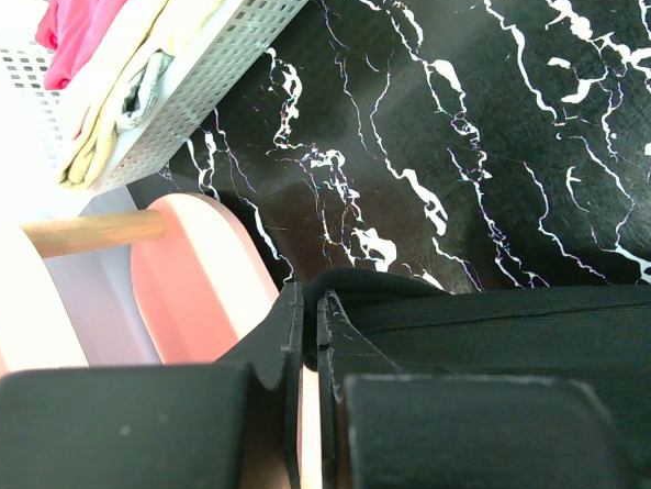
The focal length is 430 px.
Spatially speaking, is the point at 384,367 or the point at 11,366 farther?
the point at 11,366

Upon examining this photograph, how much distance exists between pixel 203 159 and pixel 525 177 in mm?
284

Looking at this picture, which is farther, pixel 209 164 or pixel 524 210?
pixel 209 164

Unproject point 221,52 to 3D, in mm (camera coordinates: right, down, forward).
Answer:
(-71, -131, 288)

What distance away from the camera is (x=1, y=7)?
0.407m

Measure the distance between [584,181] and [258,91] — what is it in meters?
0.254

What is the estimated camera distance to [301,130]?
1.128 ft

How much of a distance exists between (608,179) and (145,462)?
10.83 inches

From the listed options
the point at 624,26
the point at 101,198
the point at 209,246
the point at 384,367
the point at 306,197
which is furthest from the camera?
the point at 101,198

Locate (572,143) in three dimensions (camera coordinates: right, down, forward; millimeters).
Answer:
(142, -58, 246)

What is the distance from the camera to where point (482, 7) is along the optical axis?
260 mm

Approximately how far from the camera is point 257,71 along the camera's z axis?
0.358m

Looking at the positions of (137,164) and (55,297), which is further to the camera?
(137,164)

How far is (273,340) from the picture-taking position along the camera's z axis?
0.095 m

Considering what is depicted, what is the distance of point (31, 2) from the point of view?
41.7cm

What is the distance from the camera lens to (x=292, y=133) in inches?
13.74

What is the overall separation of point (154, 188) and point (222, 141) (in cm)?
11.5

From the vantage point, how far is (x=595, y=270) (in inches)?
9.87

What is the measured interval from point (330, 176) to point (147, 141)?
15.3 centimetres

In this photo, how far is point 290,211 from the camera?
363 mm

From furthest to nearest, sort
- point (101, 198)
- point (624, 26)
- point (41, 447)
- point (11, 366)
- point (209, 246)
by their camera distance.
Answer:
1. point (101, 198)
2. point (209, 246)
3. point (11, 366)
4. point (624, 26)
5. point (41, 447)

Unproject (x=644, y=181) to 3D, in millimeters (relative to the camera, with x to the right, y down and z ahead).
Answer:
(173, -34, 231)

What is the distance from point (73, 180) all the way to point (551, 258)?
33.6cm
